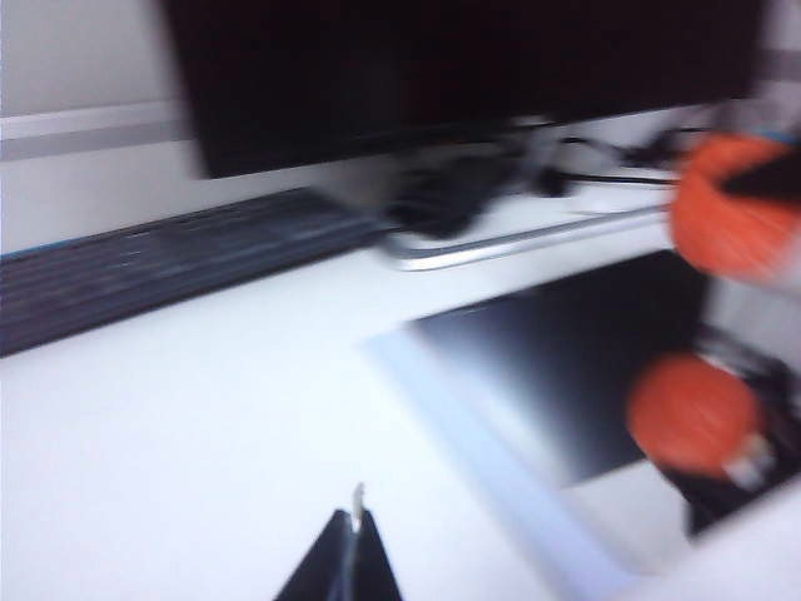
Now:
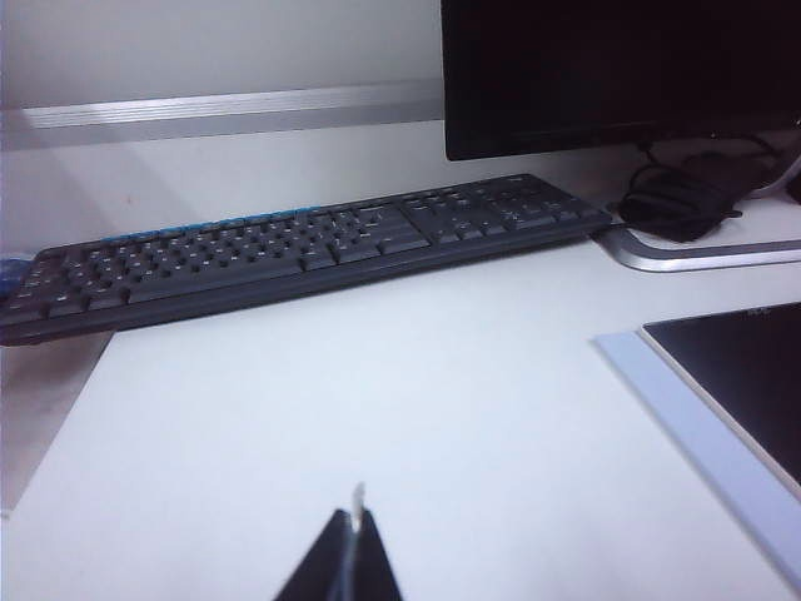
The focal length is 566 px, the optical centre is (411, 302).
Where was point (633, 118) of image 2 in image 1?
[382, 131]
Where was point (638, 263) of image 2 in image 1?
[404, 264]
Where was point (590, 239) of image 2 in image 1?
[361, 246]
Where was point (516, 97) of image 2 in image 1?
[265, 114]
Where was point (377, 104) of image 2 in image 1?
[134, 123]
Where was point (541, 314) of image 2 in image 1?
[314, 325]
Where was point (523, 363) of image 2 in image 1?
[293, 376]
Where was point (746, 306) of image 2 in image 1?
[492, 292]
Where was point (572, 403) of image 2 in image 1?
[336, 407]
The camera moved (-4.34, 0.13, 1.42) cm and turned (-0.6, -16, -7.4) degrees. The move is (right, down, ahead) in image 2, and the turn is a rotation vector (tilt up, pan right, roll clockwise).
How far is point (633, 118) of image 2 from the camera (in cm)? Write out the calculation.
In image 1: (382, 131)
Lens distortion: small
Without the rotation = (382, 131) rotated by (0.6, 16, 7.4) degrees = (566, 127)
Shift in x = 566 - 633 = -67 px
Pixels from centre = 566 - 411 = 155 px
Depth = (focal length · move right - pixels from centre · move ahead) / shift = (566 · (-4.34) - 155 · 1.42) / (-67) = (-2456.44 - 220.1) / (-67) = -2676.54 / (-67) = 39.9 cm
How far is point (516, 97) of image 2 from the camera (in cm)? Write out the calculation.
In image 1: (265, 114)
Lens distortion: small
Without the rotation = (265, 114) rotated by (0.6, 16, 7.4) degrees = (451, 106)
Shift in x = 451 - 516 = -65 px
Pixels from centre = 451 - 411 = 40 px
Depth = (focal length · move right - pixels from centre · move ahead) / shift = (566 · (-4.34) - 40 · 1.42) / (-65) = (-2456.44 - 56.8) / (-65) = -2513.24 / (-65) = 38.7 cm
